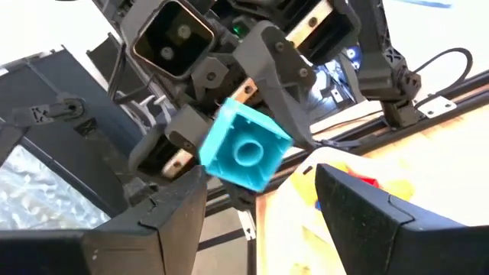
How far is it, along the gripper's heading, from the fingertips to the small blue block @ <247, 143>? Around 0.015 meters forward.
